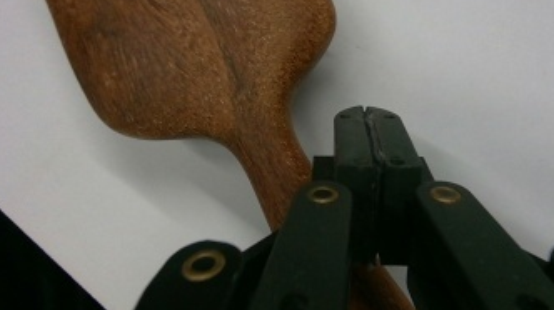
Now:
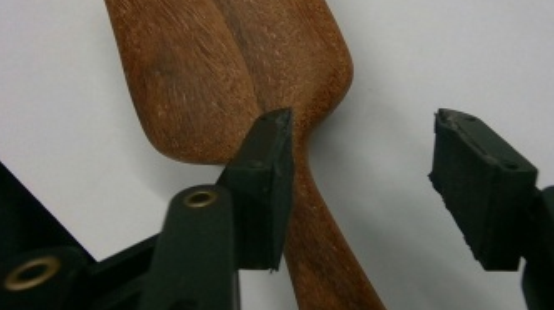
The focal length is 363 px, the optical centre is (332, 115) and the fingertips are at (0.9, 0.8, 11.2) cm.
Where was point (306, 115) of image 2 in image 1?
[284, 70]
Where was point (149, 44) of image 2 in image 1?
[85, 1]
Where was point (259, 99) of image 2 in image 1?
[225, 54]
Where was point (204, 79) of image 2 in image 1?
[156, 36]
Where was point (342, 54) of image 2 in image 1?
out of view
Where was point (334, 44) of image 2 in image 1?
out of view
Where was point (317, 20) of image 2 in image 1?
out of view
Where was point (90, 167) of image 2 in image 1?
[40, 151]
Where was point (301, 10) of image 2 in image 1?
out of view
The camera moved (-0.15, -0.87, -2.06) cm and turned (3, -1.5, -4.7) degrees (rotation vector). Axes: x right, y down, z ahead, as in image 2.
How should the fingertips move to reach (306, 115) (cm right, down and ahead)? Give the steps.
In image 1: (284, 70)
Lens distortion: small
Without the rotation = (284, 70) rotated by (-3, 1.5, 4.7) degrees = (297, 86)
Shift in y = 86 - 115 = -29 px
Pixels from centre = 86 - 115 = -29 px
Depth = (focal length * move down - pixels from centre * move ahead) / shift = (363 * (-0.87) - (-29) * (-2.06)) / (-29) = (-315.81 - 59.74) / (-29) = -375.55 / (-29) = 13.0 cm
Right of the camera = (x - centre x) * depth / focal length = (306 - 332) * 13.0 / 363 = -0.9 cm
Down from the camera = (y - centre y) * depth / focal length = (115 - 115) * 13.0 / 363 = 0.0 cm
From the fingertips = (right, down, depth) - fingertips = (-0.9, 0.0, 13.0) - (0.9, 0.8, 11.2) = (-1.8, -0.8, 1.8) cm
Would the fingertips close on that exact spot? no
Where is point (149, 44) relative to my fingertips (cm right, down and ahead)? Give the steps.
In image 1: (85, 1)
Lens distortion: small
Without the rotation = (85, 1) rotated by (-3, 1.5, 4.7) degrees = (111, 5)
Shift in y = 5 - 44 = -39 px
Pixels from centre = 5 - 115 = -110 px
Depth = (focal length * move down - pixels from centre * move ahead) / shift = (363 * (-0.87) - (-110) * (-2.06)) / (-39) = (-315.81 - 226.6) / (-39) = -542.41 / (-39) = 13.9 cm
Right of the camera = (x - centre x) * depth / focal length = (149 - 332) * 13.9 / 363 = -7.0 cm
Down from the camera = (y - centre y) * depth / focal length = (44 - 115) * 13.9 / 363 = -2.7 cm
From the fingertips = (right, down, depth) - fingertips = (-7.0, -2.7, 13.9) - (0.9, 0.8, 11.2) = (-7.9, -3.5, 2.7) cm
Would the fingertips close on that exact spot? no
